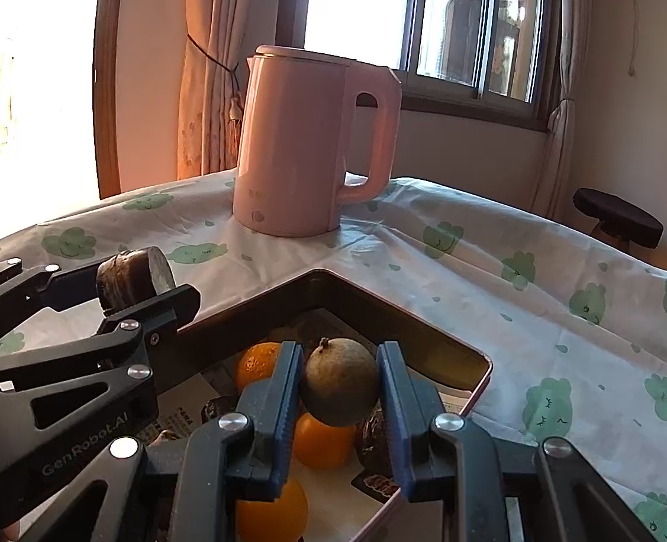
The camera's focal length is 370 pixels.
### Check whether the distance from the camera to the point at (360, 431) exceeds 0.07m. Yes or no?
yes

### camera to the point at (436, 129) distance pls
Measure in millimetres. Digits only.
1454

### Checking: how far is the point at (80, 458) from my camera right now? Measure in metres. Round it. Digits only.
0.07

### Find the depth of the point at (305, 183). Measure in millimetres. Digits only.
400

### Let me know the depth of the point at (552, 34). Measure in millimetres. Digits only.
1571

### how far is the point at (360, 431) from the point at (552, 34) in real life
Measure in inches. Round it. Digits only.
97

